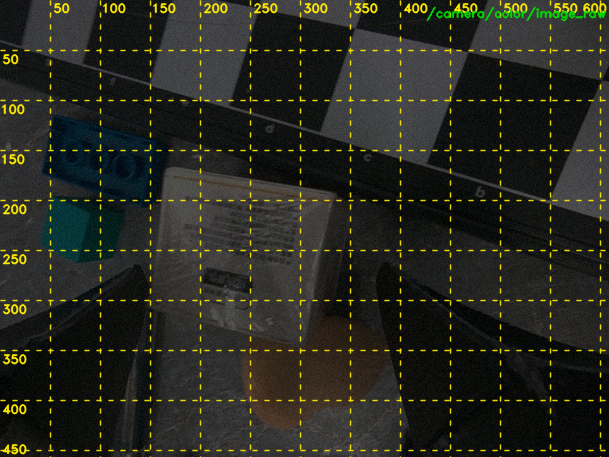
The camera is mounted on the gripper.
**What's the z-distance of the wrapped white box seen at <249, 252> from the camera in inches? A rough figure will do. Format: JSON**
{"result_in": 5}

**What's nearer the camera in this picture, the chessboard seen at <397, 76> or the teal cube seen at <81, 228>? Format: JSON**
{"result": "chessboard"}

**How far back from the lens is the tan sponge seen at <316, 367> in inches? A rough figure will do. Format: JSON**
{"result_in": 6}

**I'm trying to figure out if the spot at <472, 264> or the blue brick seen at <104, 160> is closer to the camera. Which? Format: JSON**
{"result": "spot at <472, 264>"}

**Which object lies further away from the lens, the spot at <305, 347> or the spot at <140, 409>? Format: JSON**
{"result": "spot at <140, 409>"}

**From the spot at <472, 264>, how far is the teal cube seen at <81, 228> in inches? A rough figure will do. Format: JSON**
{"result_in": 7}

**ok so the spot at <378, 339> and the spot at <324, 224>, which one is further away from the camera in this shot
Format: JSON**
{"result": "spot at <378, 339>"}

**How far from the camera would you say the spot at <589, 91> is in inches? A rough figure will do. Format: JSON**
{"result_in": 5}

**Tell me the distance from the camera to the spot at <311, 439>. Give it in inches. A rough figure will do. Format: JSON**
{"result_in": 7}

